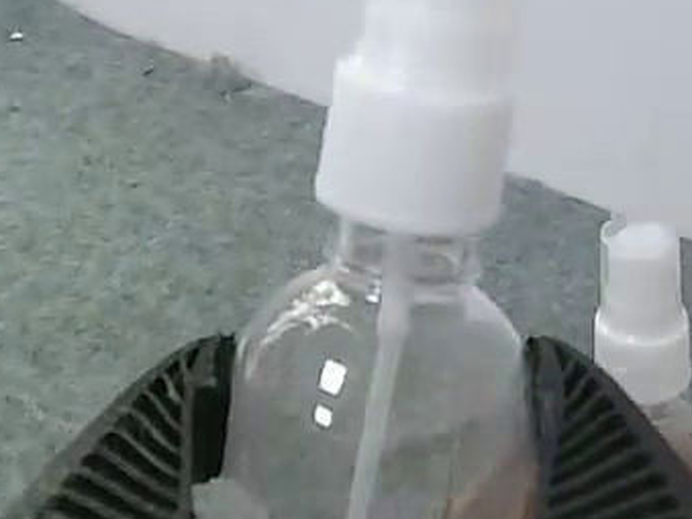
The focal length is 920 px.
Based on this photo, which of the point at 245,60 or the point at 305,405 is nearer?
the point at 305,405

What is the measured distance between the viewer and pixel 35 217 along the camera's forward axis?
0.54 metres

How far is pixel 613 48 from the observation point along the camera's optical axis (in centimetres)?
52.8

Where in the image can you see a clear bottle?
[360,481]

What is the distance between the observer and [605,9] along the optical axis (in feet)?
1.70

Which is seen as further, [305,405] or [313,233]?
[313,233]

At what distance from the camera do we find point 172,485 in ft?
0.34

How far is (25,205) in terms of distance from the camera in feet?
1.78

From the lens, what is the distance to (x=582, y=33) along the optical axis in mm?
534

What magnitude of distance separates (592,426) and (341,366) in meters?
0.03

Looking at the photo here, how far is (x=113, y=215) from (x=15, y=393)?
13.9cm

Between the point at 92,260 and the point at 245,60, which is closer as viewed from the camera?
the point at 92,260

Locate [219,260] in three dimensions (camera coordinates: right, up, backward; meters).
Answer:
(-0.069, 0.000, -0.513)

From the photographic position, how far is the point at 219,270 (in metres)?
0.51

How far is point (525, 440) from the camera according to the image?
125 mm

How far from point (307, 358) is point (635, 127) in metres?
0.48

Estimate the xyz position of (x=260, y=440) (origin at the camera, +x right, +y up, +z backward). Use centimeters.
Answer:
(-1.1, -2.3, -12.4)

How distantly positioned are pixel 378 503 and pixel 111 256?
0.41m
